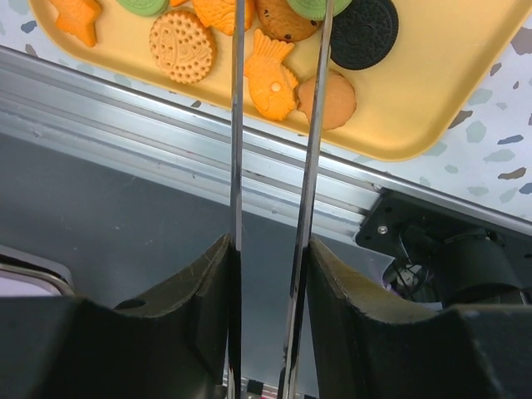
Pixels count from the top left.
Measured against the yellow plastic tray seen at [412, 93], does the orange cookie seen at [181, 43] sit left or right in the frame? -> left
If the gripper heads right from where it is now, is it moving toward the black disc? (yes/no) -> Yes
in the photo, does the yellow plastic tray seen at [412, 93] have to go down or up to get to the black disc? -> up
